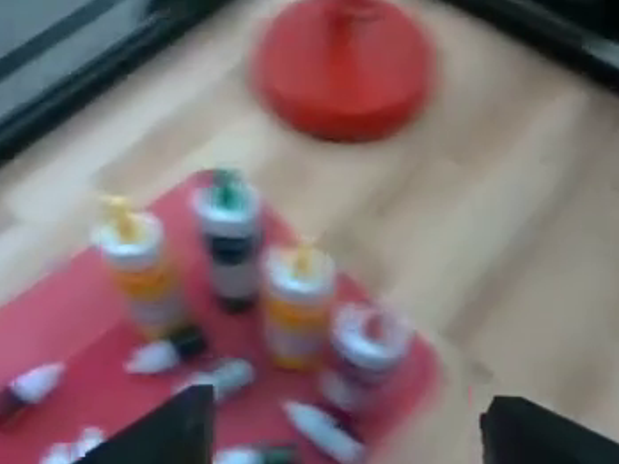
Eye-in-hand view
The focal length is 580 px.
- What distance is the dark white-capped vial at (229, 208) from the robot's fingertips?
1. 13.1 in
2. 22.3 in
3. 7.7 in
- 3. 7.7 in
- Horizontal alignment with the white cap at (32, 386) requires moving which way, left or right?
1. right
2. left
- 2. left
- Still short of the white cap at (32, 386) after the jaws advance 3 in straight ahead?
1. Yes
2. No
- 1. Yes
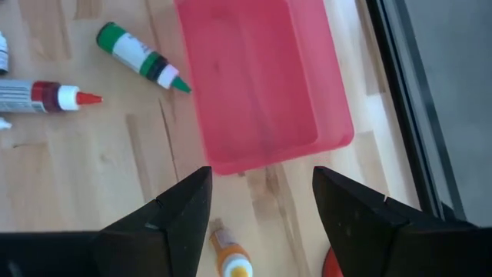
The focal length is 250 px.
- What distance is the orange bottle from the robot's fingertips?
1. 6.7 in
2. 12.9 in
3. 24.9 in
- 1. 6.7 in
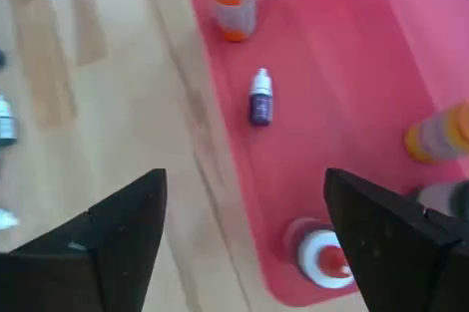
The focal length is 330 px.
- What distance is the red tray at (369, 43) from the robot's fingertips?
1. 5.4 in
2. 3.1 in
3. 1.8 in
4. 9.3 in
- 4. 9.3 in
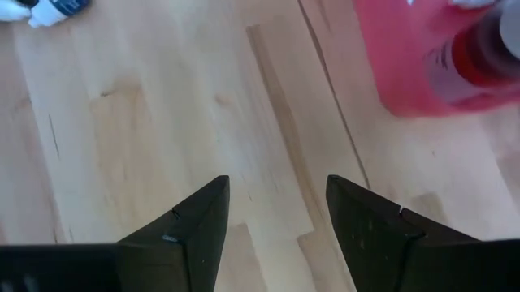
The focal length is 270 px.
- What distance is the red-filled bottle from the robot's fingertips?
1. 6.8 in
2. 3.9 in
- 2. 3.9 in
